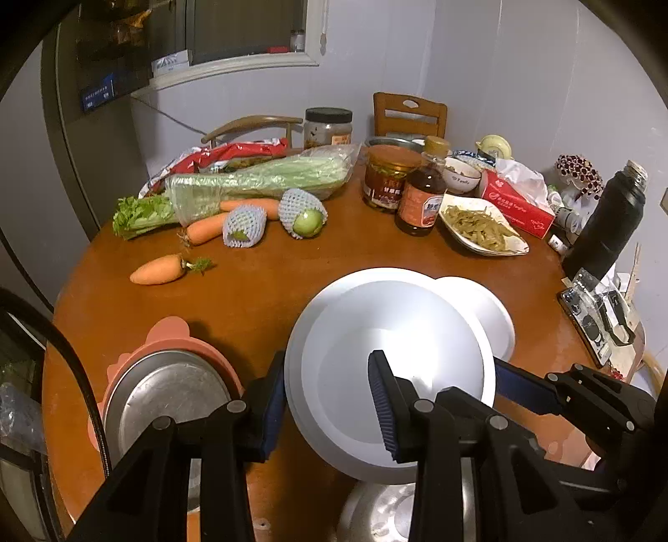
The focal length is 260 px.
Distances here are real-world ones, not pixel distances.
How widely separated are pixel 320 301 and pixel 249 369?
144 millimetres

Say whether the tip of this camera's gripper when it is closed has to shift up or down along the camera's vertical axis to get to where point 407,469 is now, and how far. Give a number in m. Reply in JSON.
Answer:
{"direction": "down", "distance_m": 0.043}

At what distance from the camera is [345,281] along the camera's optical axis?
5.15 inches

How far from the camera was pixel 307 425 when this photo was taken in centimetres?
9.7

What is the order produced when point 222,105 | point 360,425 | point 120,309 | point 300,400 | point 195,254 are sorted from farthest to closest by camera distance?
point 222,105, point 195,254, point 120,309, point 360,425, point 300,400

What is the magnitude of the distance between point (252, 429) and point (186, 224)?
0.361 metres

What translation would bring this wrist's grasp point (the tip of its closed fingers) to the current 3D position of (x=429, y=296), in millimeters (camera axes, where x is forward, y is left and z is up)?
(8, -56, 32)

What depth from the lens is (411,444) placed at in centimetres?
6.5

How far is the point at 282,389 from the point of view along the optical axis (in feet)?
0.328

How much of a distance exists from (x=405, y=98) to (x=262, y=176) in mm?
1062

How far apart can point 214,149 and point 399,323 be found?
1.262ft

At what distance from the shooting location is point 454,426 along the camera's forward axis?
6.5 cm

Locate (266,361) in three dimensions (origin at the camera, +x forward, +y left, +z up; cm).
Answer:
(23.3, 6.2, -6.7)

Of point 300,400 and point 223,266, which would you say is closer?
point 300,400

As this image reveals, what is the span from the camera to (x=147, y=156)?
908 millimetres

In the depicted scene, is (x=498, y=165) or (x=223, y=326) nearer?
(x=223, y=326)

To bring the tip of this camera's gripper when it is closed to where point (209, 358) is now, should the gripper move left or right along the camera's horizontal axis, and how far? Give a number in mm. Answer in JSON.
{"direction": "left", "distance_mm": 99}

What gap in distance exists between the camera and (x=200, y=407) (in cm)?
16.8

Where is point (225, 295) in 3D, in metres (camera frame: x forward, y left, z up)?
(0.280, 0.123, -0.005)

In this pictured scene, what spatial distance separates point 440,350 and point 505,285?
26.9 centimetres

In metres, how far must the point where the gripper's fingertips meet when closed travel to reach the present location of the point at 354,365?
0.024

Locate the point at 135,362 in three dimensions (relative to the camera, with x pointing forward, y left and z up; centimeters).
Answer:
(17.2, 17.5, -6.3)

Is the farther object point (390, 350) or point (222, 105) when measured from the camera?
point (222, 105)

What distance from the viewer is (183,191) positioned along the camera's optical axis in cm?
30.3

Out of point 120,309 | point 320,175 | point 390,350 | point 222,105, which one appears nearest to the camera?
point 390,350

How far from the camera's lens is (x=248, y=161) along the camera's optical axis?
1.225 ft

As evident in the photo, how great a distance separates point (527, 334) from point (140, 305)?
506 millimetres
